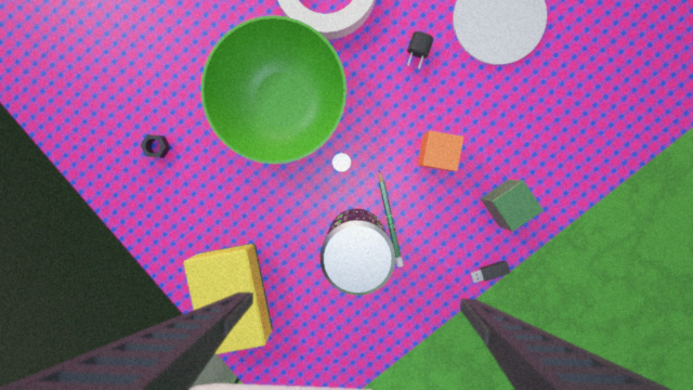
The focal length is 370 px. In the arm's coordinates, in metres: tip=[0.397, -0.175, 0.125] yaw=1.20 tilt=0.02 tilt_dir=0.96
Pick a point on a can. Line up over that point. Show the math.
Can: pixel (357, 252)
Spot straight below the gripper: (354, 232)
Error right in the image ~ 0.004 m
Error up in the image ~ -0.018 m
Image right, in the arm's axes = (cos(yaw), sin(yaw)) = (cos(1.20), sin(1.20)) = (0.362, 0.932)
Image up, in the arm's axes = (-sin(yaw), cos(yaw)) = (-0.932, 0.362)
Move = error right * image right + error up * image up = 0.004 * (0.362, 0.932) + (-0.018) * (-0.932, 0.362) = (0.018, -0.003) m
New position = tip + move = (0.397, -0.175) + (0.018, -0.003) = (0.415, -0.178) m
Distance to move = sqrt(0.018**2 + (-0.003)**2) = 0.018 m
Lined up before the move (within 0.02 m)? 0.018 < 0.02, so yes
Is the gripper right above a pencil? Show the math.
Pencil: pixel (390, 220)
Spot straight below the gripper: (354, 232)
Error right in the image ~ 0.042 m
Error up in the image ~ -0.004 m
Image right, in the arm's axes = (cos(yaw), sin(yaw)) = (cos(1.20), sin(1.20)) = (0.362, 0.932)
Image up, in the arm's axes = (-sin(yaw), cos(yaw)) = (-0.932, 0.362)
Move = error right * image right + error up * image up = 0.042 * (0.362, 0.932) + (-0.004) * (-0.932, 0.362) = (0.019, 0.038) m
New position = tip + move = (0.397, -0.175) + (0.019, 0.038) = (0.416, -0.137) m
Distance to move = sqrt(0.019**2 + 0.038**2) = 0.042 m
Lined up (within 0.02 m)? 0.042 >= 0.02, so no
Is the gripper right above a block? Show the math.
Block: pixel (440, 151)
Spot straight below the gripper: (354, 232)
Error right in the image ~ 0.091 m
Error up in the image ~ 0.076 m
Image right, in the arm's axes = (cos(yaw), sin(yaw)) = (cos(1.20), sin(1.20)) = (0.362, 0.932)
Image up, in the arm's axes = (-sin(yaw), cos(yaw)) = (-0.932, 0.362)
Move = error right * image right + error up * image up = 0.091 * (0.362, 0.932) + 0.076 * (-0.932, 0.362) = (-0.038, 0.112) m
New position = tip + move = (0.397, -0.175) + (-0.038, 0.112) = (0.359, -0.063) m
Distance to move = sqrt((-0.038)**2 + 0.112**2) = 0.118 m
Lined up (within 0.02 m)? 0.118 >= 0.02, so no
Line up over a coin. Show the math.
Coin: pixel (341, 161)
Spot straight below the gripper: (354, 232)
Error right in the image ~ -0.016 m
Error up in the image ~ 0.063 m
Image right, in the arm's axes = (cos(yaw), sin(yaw)) = (cos(1.20), sin(1.20)) = (0.362, 0.932)
Image up, in the arm's axes = (-sin(yaw), cos(yaw)) = (-0.932, 0.362)
Move = error right * image right + error up * image up = -0.016 * (0.362, 0.932) + 0.063 * (-0.932, 0.362) = (-0.065, 0.008) m
New position = tip + move = (0.397, -0.175) + (-0.065, 0.008) = (0.332, -0.167) m
Distance to move = sqrt((-0.065)**2 + 0.008**2) = 0.065 m
Lined up before the move (within 0.02 m)? 0.065 >= 0.02, so no
